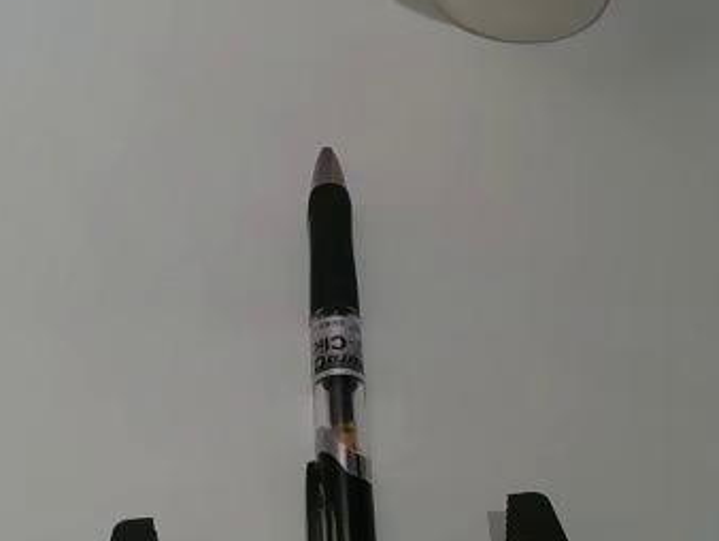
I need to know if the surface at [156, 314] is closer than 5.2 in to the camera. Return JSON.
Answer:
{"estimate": false}
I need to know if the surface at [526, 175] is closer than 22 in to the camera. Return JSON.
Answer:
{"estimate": true}
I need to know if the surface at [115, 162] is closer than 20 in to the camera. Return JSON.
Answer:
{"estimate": true}
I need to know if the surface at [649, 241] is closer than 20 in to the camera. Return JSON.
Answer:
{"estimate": true}
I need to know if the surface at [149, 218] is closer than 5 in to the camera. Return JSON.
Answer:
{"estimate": false}
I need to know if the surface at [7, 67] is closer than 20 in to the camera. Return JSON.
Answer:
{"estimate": true}
